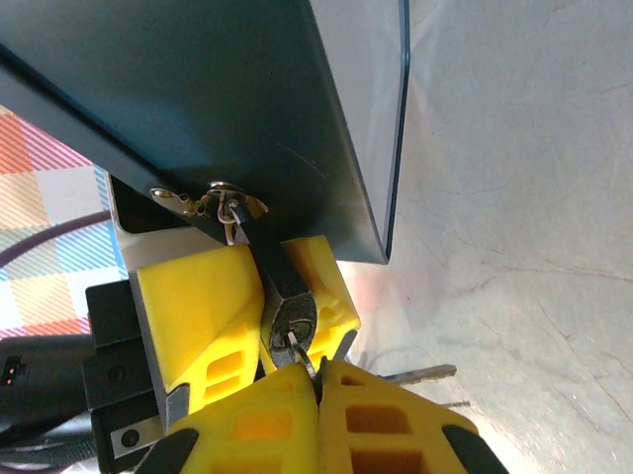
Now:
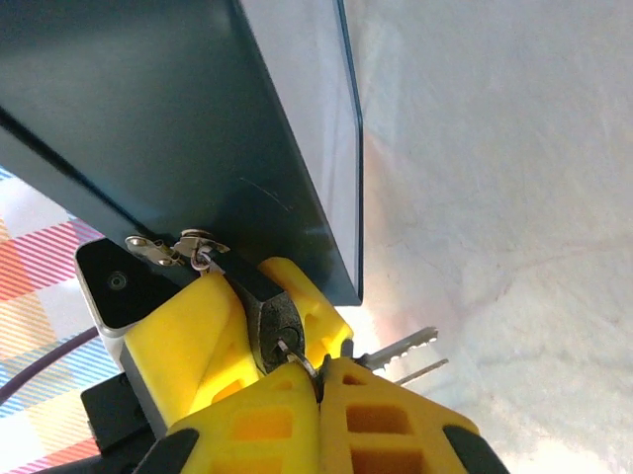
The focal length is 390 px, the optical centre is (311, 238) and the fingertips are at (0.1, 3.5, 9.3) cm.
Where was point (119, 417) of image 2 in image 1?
[117, 324]
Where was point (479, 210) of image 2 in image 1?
[481, 208]
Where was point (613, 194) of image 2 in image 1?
[601, 231]
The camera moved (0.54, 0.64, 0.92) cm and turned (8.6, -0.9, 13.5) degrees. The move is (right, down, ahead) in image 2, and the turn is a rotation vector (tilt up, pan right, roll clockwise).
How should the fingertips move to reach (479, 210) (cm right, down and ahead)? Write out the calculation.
Same point in image 1: (481, 208)
Lens distortion: small
Corrected for the turn = (481, 208) rotated by (-8.6, 0.9, -13.5) degrees = (482, 227)
Parallax in y = 227 - 210 = 17 px
Pixels from centre = 227 - 238 = -11 px
Depth = (focal length · move down - pixels from centre · move ahead) / parallax = (390 · 0.64 - (-11) · 0.92) / 17 = (249.6 - (-10.12)) / 17 = 259.72 / 17 = 15.3 cm
Right of the camera = (x - centre x) · depth / focal length = (479 - 311) · 15.3 / 390 = 6.6 cm
Down from the camera = (y - centre y) · depth / focal length = (210 - 238) · 15.3 / 390 = -1.1 cm
Offset = (right, down, depth) - fingertips = (6.6, -1.1, 15.3) - (0.1, 3.5, 9.3) = (6.5, -4.6, 6.0) cm
If I closed now, would that point be between the fingertips? no
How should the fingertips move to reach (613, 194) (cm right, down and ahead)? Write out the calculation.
Same point in image 1: (601, 231)
Lens distortion: small
Corrected for the turn = (601, 231) rotated by (-8.6, 0.9, -13.5) degrees = (606, 220)
Parallax in y = 220 - 194 = 26 px
Pixels from centre = 220 - 238 = -18 px
Depth = (focal length · move down - pixels from centre · move ahead) / parallax = (390 · 0.64 - (-18) · 0.92) / 26 = (249.6 - (-16.56)) / 26 = 266.16 / 26 = 10.2 cm
Right of the camera = (x - centre x) · depth / focal length = (613 - 311) · 10.2 / 390 = 7.9 cm
Down from the camera = (y - centre y) · depth / focal length = (194 - 238) · 10.2 / 390 = -1.2 cm
Offset = (right, down, depth) - fingertips = (7.9, -1.2, 10.2) - (0.1, 3.5, 9.3) = (7.8, -4.7, 0.9) cm
If I closed now, would that point be between the fingertips? no
